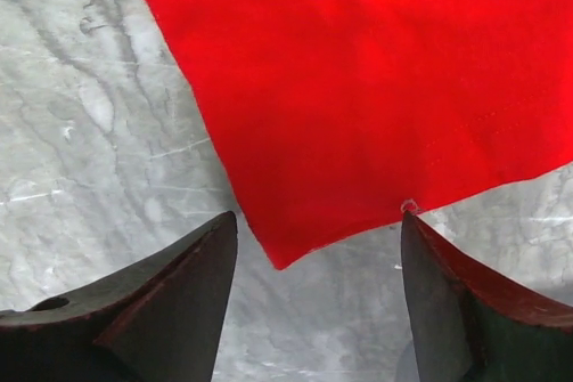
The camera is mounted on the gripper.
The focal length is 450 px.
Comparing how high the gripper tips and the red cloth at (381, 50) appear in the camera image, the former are lower.
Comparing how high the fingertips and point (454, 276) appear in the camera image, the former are higher.
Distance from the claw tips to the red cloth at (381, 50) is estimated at 59 mm.
